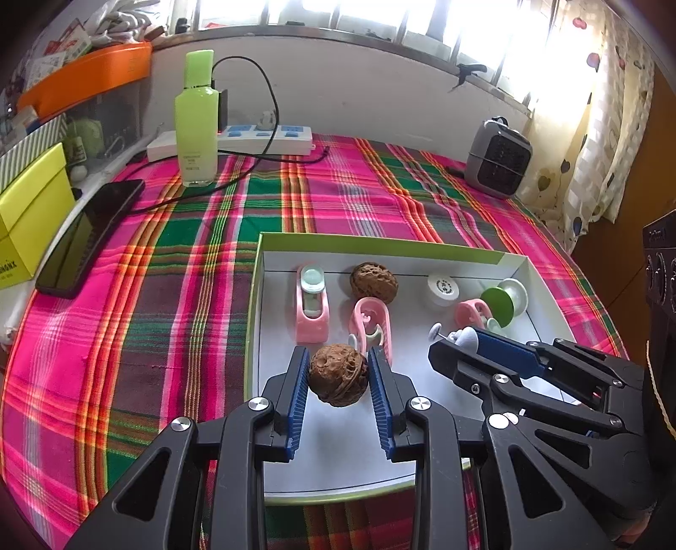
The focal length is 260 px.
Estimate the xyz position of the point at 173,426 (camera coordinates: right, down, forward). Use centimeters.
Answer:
(-5.1, 4.3, 6.1)

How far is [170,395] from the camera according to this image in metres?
0.114

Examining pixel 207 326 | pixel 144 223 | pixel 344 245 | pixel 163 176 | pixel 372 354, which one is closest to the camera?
pixel 372 354

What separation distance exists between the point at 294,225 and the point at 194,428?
18.5cm

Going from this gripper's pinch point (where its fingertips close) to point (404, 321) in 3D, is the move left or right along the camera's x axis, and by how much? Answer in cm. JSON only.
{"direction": "right", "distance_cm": 4.6}

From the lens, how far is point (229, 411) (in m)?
0.117

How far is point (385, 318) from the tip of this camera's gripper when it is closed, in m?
0.040

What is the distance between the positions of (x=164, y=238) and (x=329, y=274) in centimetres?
14.7

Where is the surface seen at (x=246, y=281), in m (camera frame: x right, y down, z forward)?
(-0.063, -0.004, 0.173)

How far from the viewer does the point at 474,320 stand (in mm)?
164

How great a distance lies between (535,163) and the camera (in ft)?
1.659

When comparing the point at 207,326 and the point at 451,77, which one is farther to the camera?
the point at 451,77

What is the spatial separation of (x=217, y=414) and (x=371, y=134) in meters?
0.580

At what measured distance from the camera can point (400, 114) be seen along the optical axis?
475 millimetres

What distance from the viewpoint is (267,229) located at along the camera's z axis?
211 millimetres

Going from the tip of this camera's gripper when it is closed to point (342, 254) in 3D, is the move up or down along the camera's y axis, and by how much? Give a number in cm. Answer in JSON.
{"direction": "up", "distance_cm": 5.7}

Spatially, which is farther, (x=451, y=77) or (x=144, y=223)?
(x=451, y=77)

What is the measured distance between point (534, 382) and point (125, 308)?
0.314 metres

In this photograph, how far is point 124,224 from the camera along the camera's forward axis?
18.7 cm

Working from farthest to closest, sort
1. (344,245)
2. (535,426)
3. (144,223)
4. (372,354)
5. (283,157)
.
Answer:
(283,157) > (144,223) > (344,245) > (372,354) > (535,426)

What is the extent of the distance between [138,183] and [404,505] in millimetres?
362

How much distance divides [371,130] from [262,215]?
0.419 meters

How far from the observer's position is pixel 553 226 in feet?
1.800

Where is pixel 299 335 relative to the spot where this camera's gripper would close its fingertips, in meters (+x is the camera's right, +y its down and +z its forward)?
(-0.021, -0.009, 0.010)

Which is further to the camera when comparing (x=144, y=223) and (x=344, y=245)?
(x=144, y=223)

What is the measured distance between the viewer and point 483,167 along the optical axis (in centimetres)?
35.1

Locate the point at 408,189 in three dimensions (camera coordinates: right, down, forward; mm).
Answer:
(94, -131, 320)
